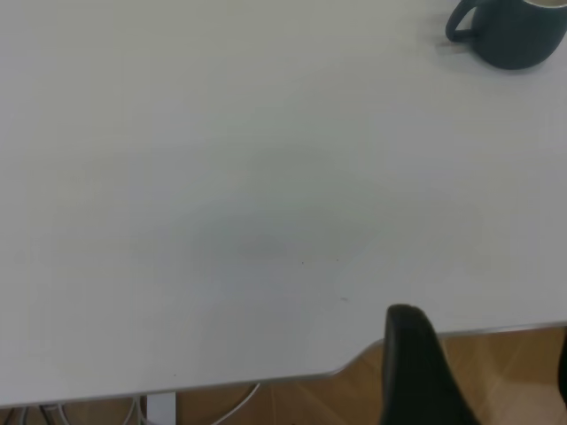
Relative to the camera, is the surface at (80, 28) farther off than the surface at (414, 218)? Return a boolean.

true

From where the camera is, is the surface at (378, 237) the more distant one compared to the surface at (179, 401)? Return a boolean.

false

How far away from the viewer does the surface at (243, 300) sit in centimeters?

46.7

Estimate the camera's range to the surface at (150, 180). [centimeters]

51.1

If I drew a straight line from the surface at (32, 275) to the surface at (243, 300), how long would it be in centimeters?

18.1

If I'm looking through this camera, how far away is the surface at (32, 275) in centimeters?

46.9

